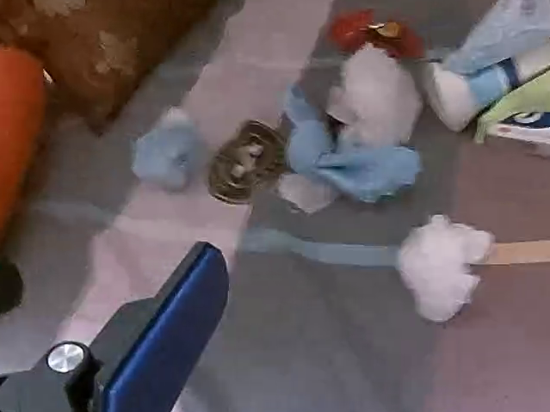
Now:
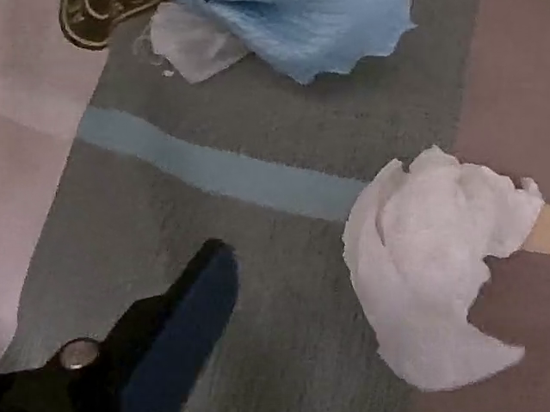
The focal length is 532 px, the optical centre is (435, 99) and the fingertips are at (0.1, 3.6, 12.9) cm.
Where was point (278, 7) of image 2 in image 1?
[351, 167]
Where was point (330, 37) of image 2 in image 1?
[381, 178]
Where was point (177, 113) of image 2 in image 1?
[304, 229]
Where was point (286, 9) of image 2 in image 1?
[355, 167]
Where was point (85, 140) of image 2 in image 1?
[247, 250]
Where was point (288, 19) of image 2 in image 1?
[358, 172]
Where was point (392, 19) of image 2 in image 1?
[411, 166]
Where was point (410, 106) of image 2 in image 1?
[426, 206]
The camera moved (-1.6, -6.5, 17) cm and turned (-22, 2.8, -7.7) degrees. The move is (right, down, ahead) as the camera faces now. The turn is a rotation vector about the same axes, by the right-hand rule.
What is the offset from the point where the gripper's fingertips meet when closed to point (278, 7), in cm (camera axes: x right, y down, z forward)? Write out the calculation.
In image 1: (351, 167)
Lens distortion: too large to triangulate
Depth by eye ≈ 15.8 cm
Right of the camera ≈ -4.9 cm
Down from the camera ≈ -2.9 cm
Offset = (right, down, depth) - fingertips = (-4.9, -2.9, 15.8) - (0.1, 3.6, 12.9) = (-5.0, -6.5, 2.9) cm
Between the fingers? no
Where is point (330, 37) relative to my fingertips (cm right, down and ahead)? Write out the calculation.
In image 1: (381, 178)
Lens distortion: small
With the camera's turn undone = (381, 178) rotated by (22, -2.8, 7.7) degrees = (357, -39)
Disparity in y = -39 - 37 = -76 px
Pixels from centre = -39 - 99 = -138 px
Depth = (focal length · move down - pixels from centre · move ahead) / disparity = (532 · (-6.5) - (-138) · 17) / (-76) = (-3458 - (-2346)) / (-76) = -1112 / (-76) = 14.6 cm
Right of the camera ≈ -3.0 cm
Down from the camera ≈ -1.8 cm
Offset = (right, down, depth) - fingertips = (-3.0, -1.8, 14.6) - (0.1, 3.6, 12.9) = (-3.1, -5.4, 1.7) cm
Between the fingers? no
